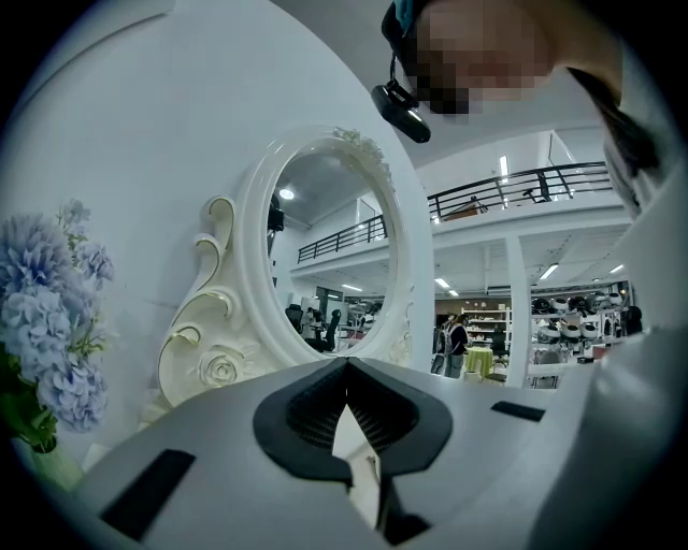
Can you tell how far the spot at pixel x=350, y=145 is from the camera? (Unit: cm) Roughly is fine.
about 42 cm

Can you tell how far the spot at pixel x=411, y=304 is from the camera? (Unit: cm) Roughly is fine.
about 61 cm

Can you tell how far the spot at pixel x=429, y=344 is from the camera? (Unit: cm) Roughly is fine.
about 85 cm

